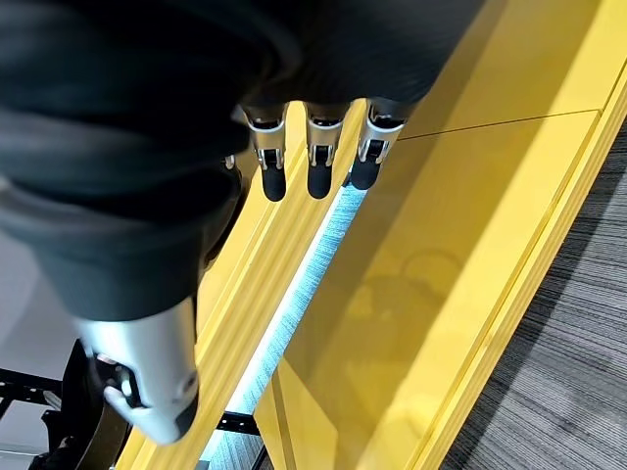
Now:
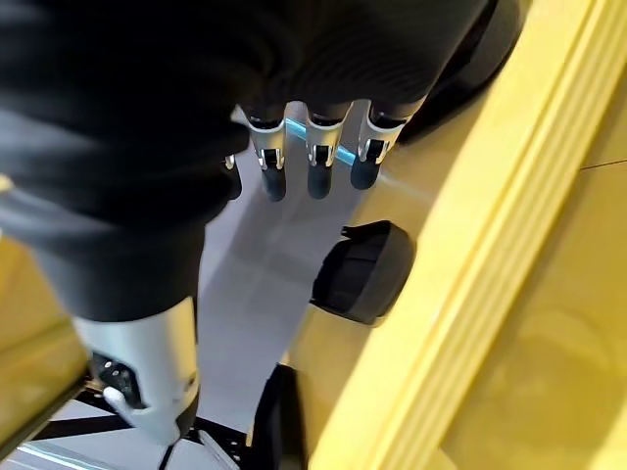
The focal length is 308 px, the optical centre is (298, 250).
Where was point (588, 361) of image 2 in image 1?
[406, 299]
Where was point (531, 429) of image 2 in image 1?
[361, 356]
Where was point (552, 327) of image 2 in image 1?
[386, 271]
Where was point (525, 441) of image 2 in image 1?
[356, 366]
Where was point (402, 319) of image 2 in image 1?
[223, 261]
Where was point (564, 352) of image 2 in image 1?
[391, 292]
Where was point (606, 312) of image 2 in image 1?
[423, 258]
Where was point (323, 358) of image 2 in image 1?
hidden
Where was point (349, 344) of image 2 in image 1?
hidden
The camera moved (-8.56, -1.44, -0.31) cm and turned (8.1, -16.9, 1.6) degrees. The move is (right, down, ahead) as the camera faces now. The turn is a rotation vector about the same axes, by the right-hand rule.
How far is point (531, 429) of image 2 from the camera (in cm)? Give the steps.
Match in image 1: (361, 356)
Lens distortion: small
Corrected for the turn = (361, 356) rotated by (-8.1, 16.9, -1.6) degrees = (478, 421)
Shift in x = 478 - 531 = -53 px
Pixels from centre = 478 - 298 = 180 px
Depth = (focal length · move right - pixels from centre · move ahead) / shift = (308 · (-8.56) - 180 · (-0.31)) / (-53) = (-2636.48 - (-55.8)) / (-53) = -2580.68 / (-53) = 48.7 cm
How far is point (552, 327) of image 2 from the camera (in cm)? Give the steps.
Match in image 1: (386, 271)
Lens distortion: small
Corrected for the turn = (386, 271) rotated by (-8.1, 16.9, -1.6) degrees = (502, 318)
Shift in x = 502 - 552 = -50 px
Pixels from centre = 502 - 298 = 204 px
Depth = (focal length · move right - pixels from centre · move ahead) / shift = (308 · (-8.56) - 204 · (-0.31)) / (-50) = (-2636.48 - (-63.24)) / (-50) = -2573.24 / (-50) = 51.5 cm
